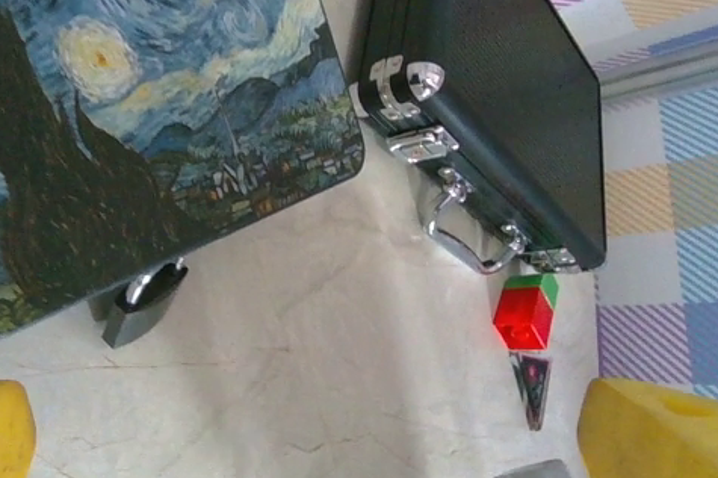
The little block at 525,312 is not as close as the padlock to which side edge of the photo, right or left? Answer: left
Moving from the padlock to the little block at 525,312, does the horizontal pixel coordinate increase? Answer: yes
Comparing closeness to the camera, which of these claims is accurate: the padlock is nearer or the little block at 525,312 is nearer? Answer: the padlock is nearer
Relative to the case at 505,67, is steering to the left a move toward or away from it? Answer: away from
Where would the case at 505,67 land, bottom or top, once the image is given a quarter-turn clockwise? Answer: bottom
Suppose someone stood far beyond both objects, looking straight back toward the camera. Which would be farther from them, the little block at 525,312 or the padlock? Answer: the padlock
